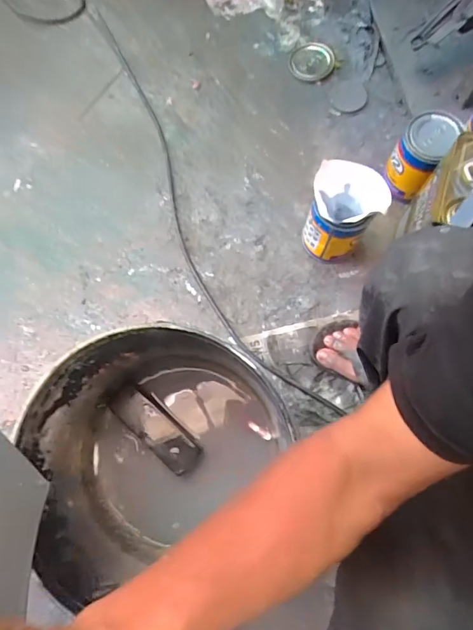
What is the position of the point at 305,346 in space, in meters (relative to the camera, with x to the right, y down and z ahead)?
(0.125, 0.057, 0.729)

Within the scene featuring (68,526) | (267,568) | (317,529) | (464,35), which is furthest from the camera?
(464,35)

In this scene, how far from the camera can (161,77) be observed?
2.754 ft

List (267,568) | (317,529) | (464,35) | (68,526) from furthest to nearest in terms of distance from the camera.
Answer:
1. (464,35)
2. (68,526)
3. (317,529)
4. (267,568)

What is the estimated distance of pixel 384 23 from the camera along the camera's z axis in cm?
77.9

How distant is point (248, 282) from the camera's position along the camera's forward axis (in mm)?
778

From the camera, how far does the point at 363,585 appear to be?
378mm

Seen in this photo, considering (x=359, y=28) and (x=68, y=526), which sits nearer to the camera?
(x=68, y=526)

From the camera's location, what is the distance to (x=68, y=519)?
478 mm

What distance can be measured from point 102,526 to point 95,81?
37.09 inches

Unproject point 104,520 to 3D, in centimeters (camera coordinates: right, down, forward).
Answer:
(-17.7, 27.6, 54.1)

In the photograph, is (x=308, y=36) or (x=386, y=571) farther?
(x=308, y=36)

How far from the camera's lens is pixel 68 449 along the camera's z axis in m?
0.521

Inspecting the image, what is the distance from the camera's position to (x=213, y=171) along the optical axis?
835mm

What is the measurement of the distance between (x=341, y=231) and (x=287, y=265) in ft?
0.468

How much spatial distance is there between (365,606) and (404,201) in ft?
2.173

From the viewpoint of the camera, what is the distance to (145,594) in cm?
22.8

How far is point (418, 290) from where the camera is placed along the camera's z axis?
1.029 ft

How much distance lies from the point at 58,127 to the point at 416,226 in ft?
2.418

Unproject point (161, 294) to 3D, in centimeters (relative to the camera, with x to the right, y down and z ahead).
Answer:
(-14.8, -4.1, 78.8)

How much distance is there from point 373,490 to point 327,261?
1.758 ft

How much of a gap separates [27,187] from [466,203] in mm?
804

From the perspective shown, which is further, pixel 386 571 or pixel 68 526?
pixel 68 526
